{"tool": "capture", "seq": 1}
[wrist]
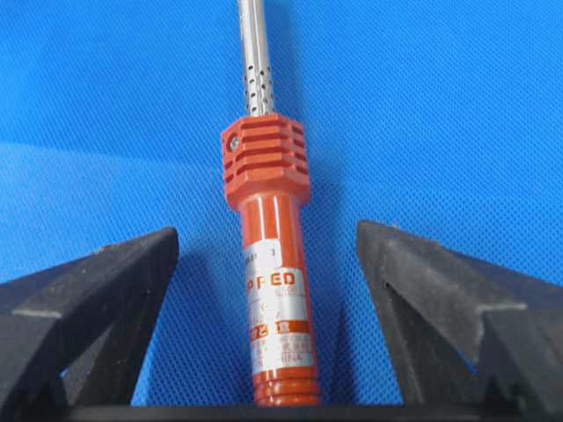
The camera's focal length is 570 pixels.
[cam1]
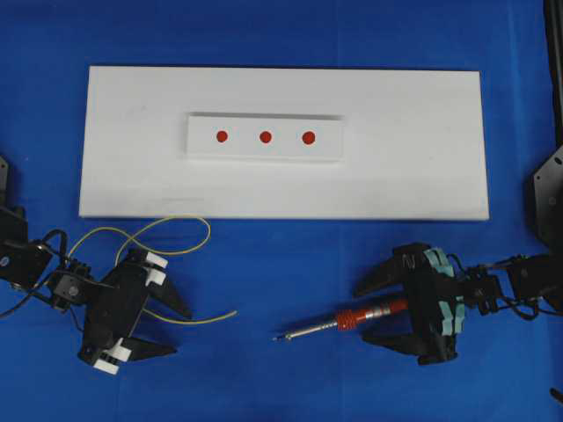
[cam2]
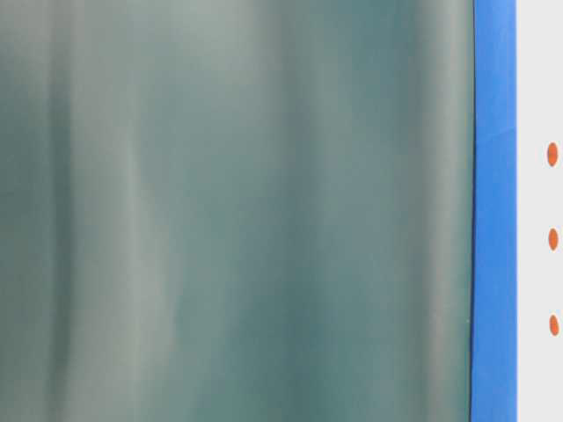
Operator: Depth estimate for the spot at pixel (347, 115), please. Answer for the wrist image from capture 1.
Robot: 0.181m
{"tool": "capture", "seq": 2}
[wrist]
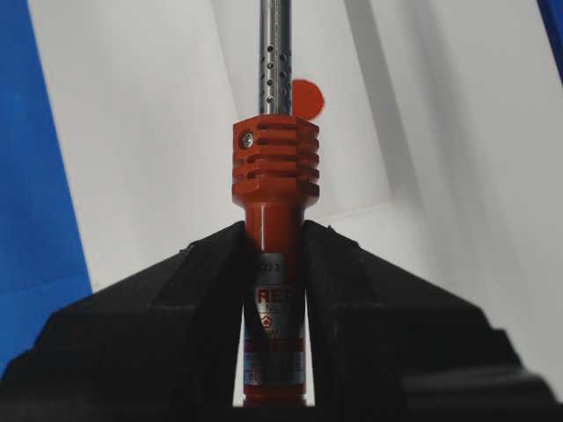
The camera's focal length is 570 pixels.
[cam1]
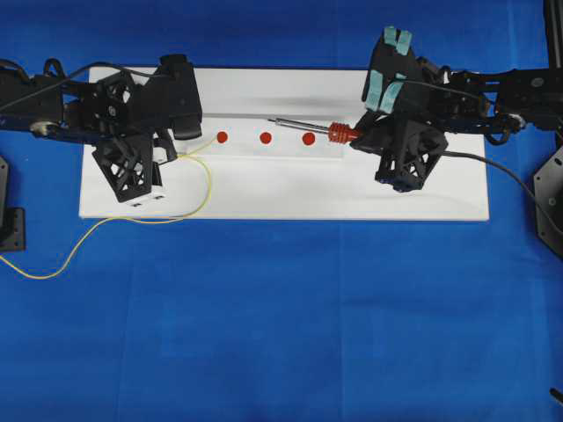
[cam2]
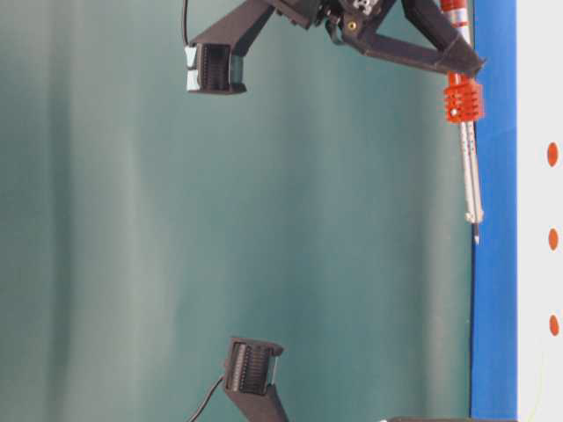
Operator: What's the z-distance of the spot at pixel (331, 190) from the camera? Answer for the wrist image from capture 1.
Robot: 0.170m
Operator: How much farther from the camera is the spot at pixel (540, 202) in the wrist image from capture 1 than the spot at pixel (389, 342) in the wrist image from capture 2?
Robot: 0.084m
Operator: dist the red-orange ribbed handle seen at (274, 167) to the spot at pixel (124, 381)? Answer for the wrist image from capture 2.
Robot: 0.088m
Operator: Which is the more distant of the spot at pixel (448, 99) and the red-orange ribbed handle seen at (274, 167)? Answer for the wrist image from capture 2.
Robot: the spot at pixel (448, 99)
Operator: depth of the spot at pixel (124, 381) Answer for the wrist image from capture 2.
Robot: 0.070m
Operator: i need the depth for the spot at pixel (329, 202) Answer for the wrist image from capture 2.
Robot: 0.231m
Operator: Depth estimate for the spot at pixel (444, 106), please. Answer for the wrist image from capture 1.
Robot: 0.179m
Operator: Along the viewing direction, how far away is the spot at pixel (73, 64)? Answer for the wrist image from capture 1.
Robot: 0.205m
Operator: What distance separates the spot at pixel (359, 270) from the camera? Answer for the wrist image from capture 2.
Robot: 0.104m
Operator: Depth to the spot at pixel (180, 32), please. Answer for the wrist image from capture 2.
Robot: 0.264m
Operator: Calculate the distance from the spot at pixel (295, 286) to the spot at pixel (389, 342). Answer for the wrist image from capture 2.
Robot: 0.072m
